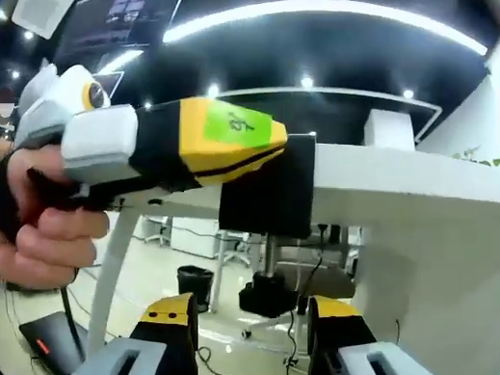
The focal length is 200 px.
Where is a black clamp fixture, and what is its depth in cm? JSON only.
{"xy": [267, 199], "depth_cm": 10.0}
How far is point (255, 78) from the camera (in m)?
2.84
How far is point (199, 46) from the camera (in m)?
2.20
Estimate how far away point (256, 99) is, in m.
3.33
